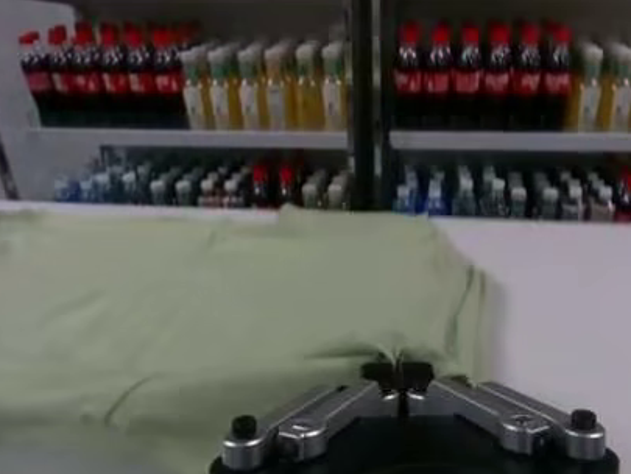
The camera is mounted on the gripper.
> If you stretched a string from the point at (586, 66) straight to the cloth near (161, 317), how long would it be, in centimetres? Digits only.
112.7
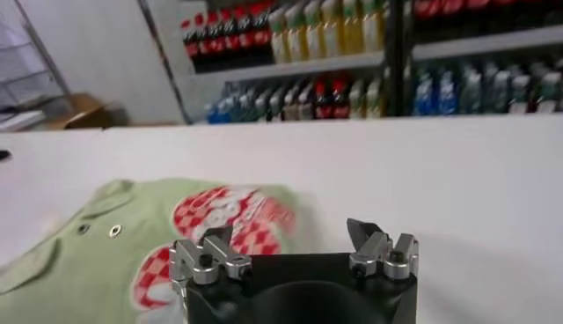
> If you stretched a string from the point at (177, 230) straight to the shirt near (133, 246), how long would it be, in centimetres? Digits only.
5.1
